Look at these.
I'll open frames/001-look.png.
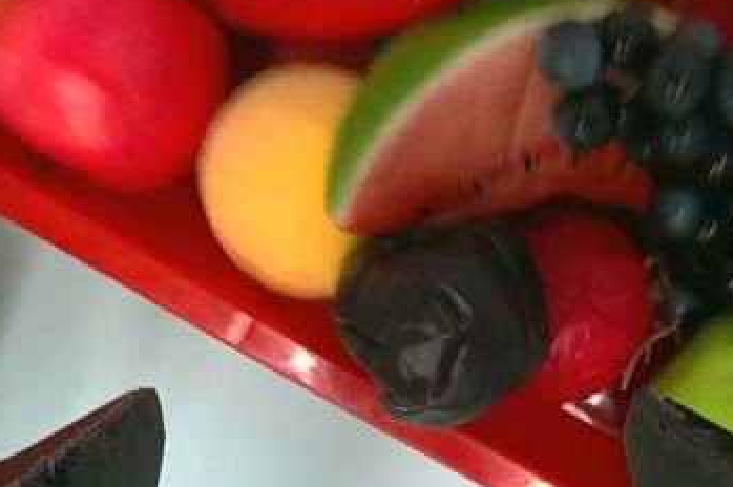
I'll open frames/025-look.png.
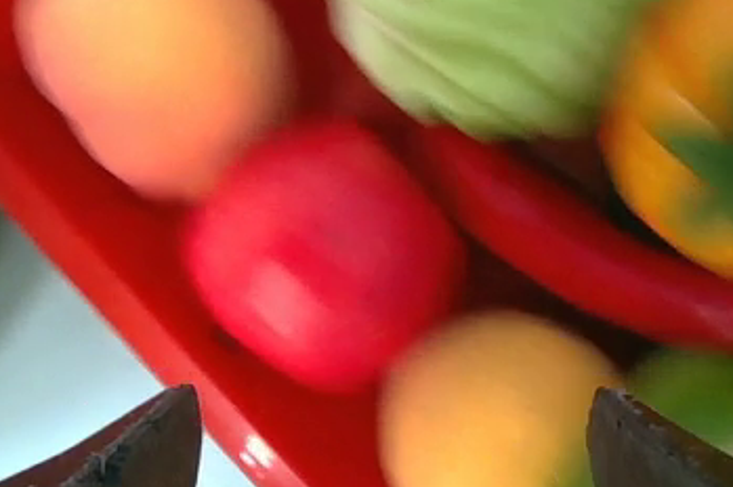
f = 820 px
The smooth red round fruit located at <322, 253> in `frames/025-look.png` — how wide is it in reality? 7 cm.
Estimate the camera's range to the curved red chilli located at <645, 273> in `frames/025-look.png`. 21 cm.
